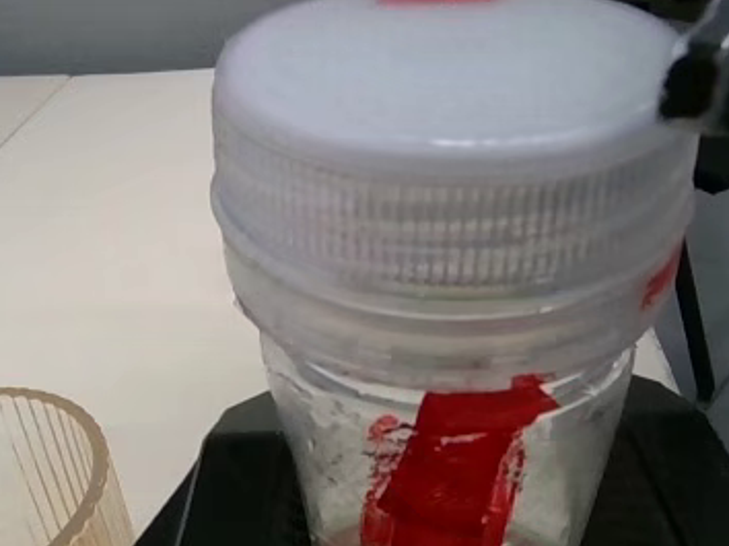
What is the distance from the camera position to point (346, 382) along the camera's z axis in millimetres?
60

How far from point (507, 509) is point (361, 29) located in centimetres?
4.0

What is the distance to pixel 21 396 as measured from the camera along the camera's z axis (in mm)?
193

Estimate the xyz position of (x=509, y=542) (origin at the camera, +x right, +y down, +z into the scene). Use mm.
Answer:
(12, 23, 68)

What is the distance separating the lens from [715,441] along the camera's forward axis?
0.071 metres

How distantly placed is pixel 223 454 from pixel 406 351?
0.078 feet

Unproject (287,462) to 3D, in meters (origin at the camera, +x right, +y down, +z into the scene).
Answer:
(-0.007, 0.017, 0.071)

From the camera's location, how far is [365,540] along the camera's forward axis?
68 millimetres

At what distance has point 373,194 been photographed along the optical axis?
5.2 centimetres

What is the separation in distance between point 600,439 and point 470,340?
0.064ft

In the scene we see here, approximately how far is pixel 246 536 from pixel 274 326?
17mm

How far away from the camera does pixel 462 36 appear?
65 mm

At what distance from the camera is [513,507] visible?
0.065 m

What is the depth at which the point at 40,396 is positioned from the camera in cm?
19.3

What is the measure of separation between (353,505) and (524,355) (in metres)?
0.021

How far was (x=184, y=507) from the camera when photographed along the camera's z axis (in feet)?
0.218

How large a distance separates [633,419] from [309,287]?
35 mm

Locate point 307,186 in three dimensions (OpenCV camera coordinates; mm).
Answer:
(-4, -6, 54)
